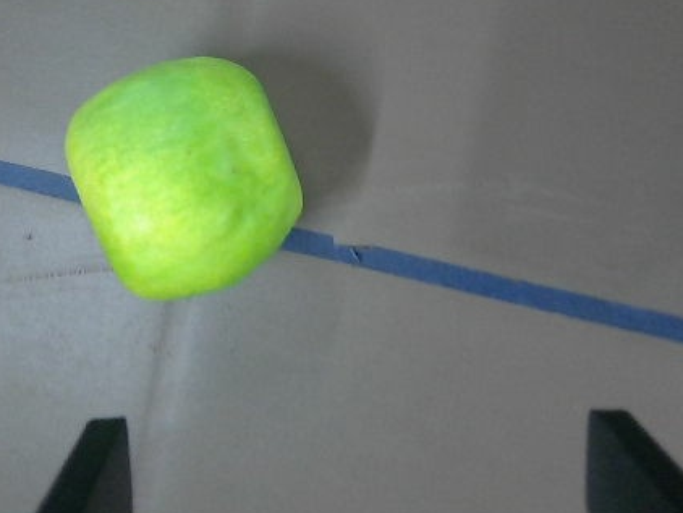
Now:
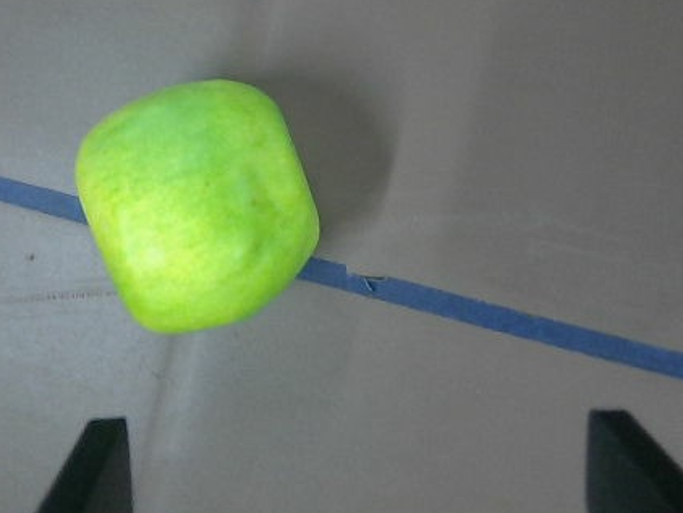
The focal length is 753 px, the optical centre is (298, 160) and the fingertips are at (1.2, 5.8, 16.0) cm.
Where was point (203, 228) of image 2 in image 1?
[187, 194]
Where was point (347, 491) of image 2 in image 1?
[340, 454]
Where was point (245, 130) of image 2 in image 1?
[225, 101]
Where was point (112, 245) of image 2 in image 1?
[100, 213]
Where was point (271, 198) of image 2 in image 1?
[251, 165]
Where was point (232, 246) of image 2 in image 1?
[214, 212]
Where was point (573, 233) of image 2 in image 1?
[551, 200]
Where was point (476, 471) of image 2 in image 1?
[466, 432]
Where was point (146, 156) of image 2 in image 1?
[131, 128]
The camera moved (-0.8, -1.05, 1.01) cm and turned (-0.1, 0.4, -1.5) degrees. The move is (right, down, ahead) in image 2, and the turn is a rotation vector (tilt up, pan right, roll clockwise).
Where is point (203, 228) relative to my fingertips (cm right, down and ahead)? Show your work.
In image 1: (187, 194)
Lens distortion: small
Without the rotation = (187, 194) rotated by (0.1, -0.4, 1.5) degrees = (181, 190)
Shift in y = 190 − 228 = -38 px
Pixels from centre = 190 − 160 = 30 px
Depth = (focal length × move down − pixels from centre × move ahead) ÷ shift = (753 × (-1.05) − 30 × 1.01) ÷ (-38) = (-790.65 − 30.3) ÷ (-38) = -820.95 ÷ (-38) = 21.6 cm
Right of the camera = (x − centre x) × depth ÷ focal length = (203 − 298) × 21.6 ÷ 753 = -2.7 cm
Down from the camera = (y − centre y) × depth ÷ focal length = (228 − 160) × 21.6 ÷ 753 = 2.0 cm
Offset = (right, down, depth) − fingertips = (-2.7, 2.0, 21.6) − (1.2, 5.8, 16.0) = (-3.9, -3.8, 5.6) cm
Would closing now pinch that exact spot? no
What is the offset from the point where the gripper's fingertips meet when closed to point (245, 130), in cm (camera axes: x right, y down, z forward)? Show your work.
In image 1: (225, 101)
Lens distortion: small
Without the rotation = (225, 101) rotated by (0.1, -0.4, 1.5) degrees = (221, 98)
Shift in y = 98 − 130 = -32 px
Pixels from centre = 98 − 160 = -62 px
Depth = (focal length × move down − pixels from centre × move ahead) ÷ shift = (753 × (-1.05) − (-62) × 1.01) ÷ (-32) = (-790.65 − (-62.62)) ÷ (-32) = -728.03 ÷ (-32) = 22.8 cm
Right of the camera = (x − centre x) × depth ÷ focal length = (245 − 298) × 22.8 ÷ 753 = -1.6 cm
Down from the camera = (y − centre y) × depth ÷ focal length = (130 − 160) × 22.8 ÷ 753 = -0.9 cm
Offset = (right, down, depth) − fingertips = (-1.6, -0.9, 22.8) − (1.2, 5.8, 16.0) = (-2.8, -6.7, 6.8) cm
Would closing now pinch that exact spot? no
